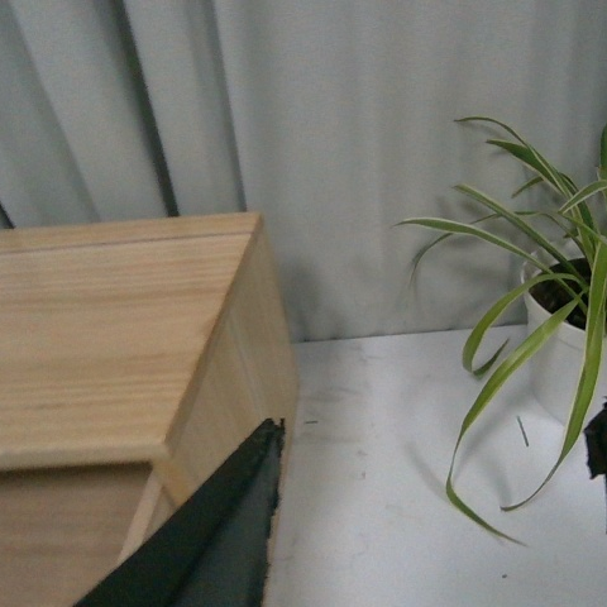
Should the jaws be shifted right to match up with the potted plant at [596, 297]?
yes

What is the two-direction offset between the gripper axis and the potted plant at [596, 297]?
Shift 6.1 in right and 4.3 in down.

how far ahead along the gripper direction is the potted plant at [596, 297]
I'd say 9.9 in.

